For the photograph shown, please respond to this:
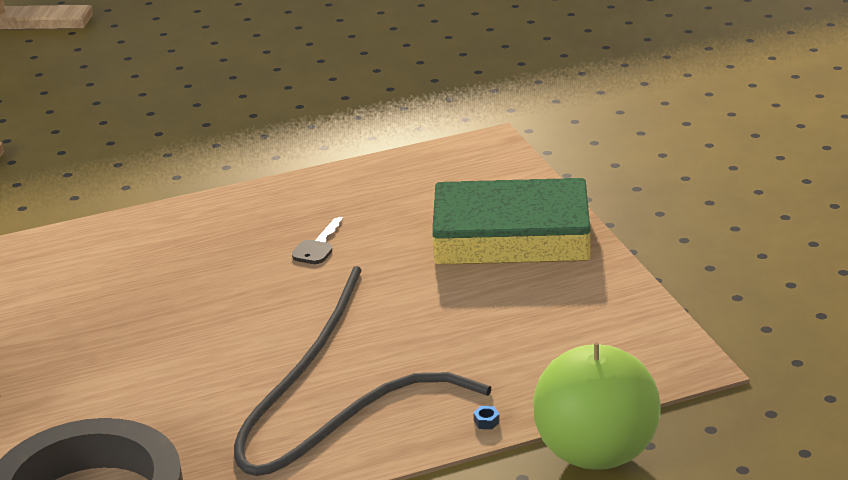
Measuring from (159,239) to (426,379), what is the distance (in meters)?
0.257

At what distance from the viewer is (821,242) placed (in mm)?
1057

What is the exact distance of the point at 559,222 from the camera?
1040mm

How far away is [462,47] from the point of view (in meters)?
1.348

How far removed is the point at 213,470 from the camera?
2.907 ft

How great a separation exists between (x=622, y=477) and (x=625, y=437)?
0.040 m

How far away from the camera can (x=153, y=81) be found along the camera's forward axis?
4.347ft

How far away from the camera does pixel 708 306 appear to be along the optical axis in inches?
39.40

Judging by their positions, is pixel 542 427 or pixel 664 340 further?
pixel 664 340

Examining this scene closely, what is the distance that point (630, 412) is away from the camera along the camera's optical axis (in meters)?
0.834

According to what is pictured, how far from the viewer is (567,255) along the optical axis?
3.426ft

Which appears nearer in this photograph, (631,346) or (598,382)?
(598,382)

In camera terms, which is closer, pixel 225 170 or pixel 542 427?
pixel 542 427

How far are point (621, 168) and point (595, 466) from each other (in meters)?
0.355

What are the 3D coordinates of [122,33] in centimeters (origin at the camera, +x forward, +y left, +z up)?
(141.2, 26.5, 18.1)

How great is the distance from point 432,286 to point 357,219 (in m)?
0.103

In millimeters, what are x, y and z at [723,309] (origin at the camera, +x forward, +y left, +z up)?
(997, -186, -43)

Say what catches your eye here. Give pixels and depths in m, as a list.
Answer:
- nut [486, 417]: 0.913 m
